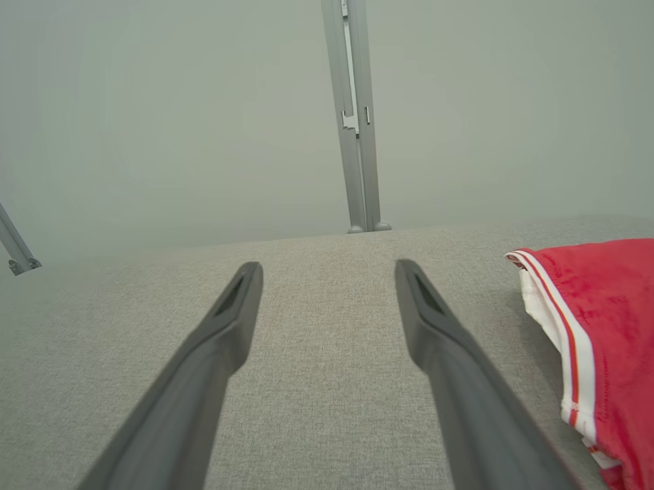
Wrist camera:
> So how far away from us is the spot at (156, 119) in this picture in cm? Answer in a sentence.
The estimated depth of the spot at (156, 119) from the camera is 73.1 centimetres.
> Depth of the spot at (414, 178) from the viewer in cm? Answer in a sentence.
The depth at the spot at (414, 178) is 74.9 centimetres.
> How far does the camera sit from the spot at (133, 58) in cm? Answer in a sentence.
The spot at (133, 58) sits 67.1 centimetres from the camera.
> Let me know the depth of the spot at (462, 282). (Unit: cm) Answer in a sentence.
Measured from the camera, the spot at (462, 282) is 34.9 centimetres away.
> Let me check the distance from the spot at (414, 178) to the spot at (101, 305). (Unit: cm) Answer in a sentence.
The distance separating the spot at (414, 178) and the spot at (101, 305) is roughly 62.4 centimetres.
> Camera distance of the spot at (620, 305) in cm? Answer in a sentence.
The image puts the spot at (620, 305) at a depth of 22.5 centimetres.
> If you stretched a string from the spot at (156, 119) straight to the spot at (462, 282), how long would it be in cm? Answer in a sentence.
The spot at (156, 119) and the spot at (462, 282) sit about 71.6 centimetres from each other.
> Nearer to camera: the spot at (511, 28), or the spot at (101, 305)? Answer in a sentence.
Looking at the spot at (511, 28) and the spot at (101, 305), what sits nearer the lens is the spot at (101, 305).
